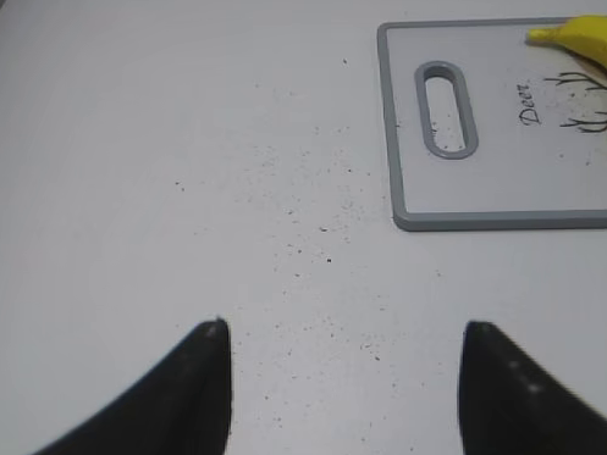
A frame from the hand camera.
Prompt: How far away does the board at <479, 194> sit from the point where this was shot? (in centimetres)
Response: I'd say 41.0 cm.

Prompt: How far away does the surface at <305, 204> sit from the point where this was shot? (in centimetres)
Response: I'd say 42.1 cm.

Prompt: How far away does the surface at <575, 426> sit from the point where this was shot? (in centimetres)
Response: I'd say 8.0 cm.

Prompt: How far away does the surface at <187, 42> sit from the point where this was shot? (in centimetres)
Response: I'd say 53.8 cm.

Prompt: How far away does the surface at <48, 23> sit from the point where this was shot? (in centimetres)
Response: I'd say 56.3 cm.

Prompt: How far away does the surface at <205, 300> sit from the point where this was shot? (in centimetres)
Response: I'd say 38.0 cm.

